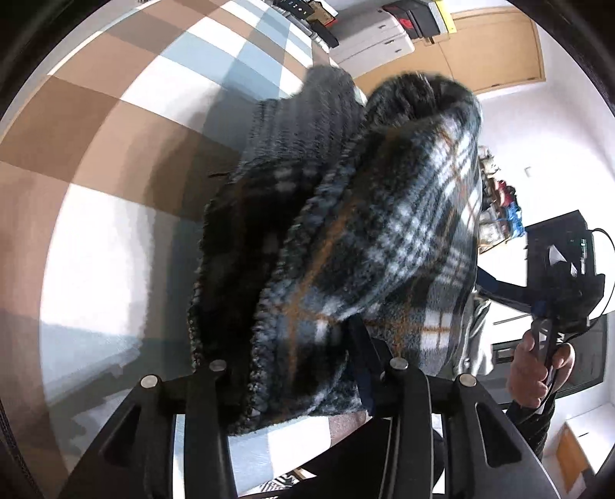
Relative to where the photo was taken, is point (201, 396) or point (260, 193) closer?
point (201, 396)

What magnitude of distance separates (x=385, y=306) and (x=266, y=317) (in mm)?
67

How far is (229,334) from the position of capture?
0.322ft

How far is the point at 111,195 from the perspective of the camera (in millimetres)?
89

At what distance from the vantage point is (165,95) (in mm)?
117

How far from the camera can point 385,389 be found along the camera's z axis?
7.1 cm

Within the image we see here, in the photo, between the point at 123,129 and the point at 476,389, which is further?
the point at 123,129

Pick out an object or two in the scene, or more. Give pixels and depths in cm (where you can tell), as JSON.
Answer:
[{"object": "thick plaid fleece garment", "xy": [368, 214], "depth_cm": 8.7}, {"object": "wooden door", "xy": [496, 50]}, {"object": "checked tablecloth", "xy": [115, 161], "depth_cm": 9.0}]

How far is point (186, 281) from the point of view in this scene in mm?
118

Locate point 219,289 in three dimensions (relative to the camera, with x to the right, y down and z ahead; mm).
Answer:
(-39, 12, 101)

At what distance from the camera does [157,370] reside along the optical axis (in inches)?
3.65

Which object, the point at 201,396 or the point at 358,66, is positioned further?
the point at 358,66

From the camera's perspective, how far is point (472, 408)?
0.052 m

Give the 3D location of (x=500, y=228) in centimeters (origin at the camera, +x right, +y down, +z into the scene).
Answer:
(116.1, -21.1, 109.3)

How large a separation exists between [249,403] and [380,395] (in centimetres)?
4.5

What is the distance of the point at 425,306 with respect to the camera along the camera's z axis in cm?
13.1
